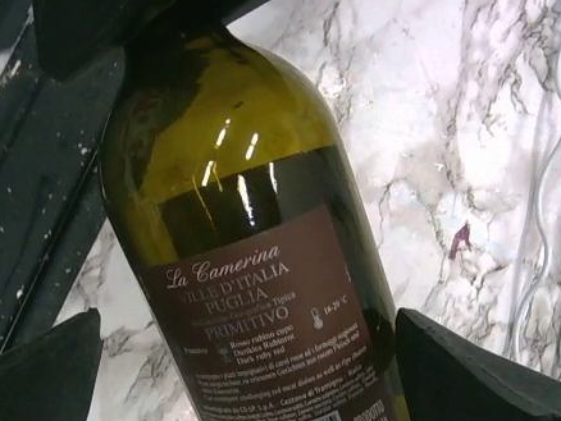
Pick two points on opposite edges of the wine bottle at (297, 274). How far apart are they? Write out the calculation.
Real size ≈ 6.7 cm
Opposite edges: (157, 325), (374, 247)
Apparent size = √((374 - 157)² + (325 - 247)²) = 231 px
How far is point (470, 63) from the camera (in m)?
0.337
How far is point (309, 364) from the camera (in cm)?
13.2
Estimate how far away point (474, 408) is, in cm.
9.1
